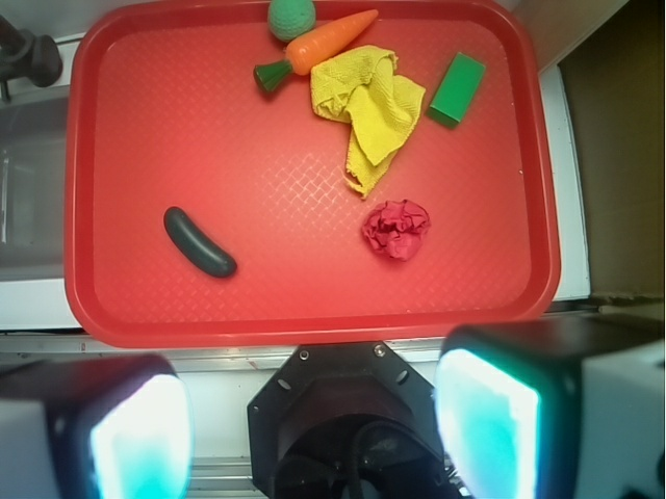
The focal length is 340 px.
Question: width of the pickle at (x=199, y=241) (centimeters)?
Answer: 2 centimeters.

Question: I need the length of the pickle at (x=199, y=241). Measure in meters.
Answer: 0.07 meters.

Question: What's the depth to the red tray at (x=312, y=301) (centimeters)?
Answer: 28 centimeters.

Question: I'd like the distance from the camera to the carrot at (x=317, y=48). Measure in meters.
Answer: 0.27 meters.

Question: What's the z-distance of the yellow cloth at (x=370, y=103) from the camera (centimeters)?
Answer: 28 centimeters.

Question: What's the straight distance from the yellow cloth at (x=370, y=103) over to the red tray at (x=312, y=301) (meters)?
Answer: 0.17 meters.

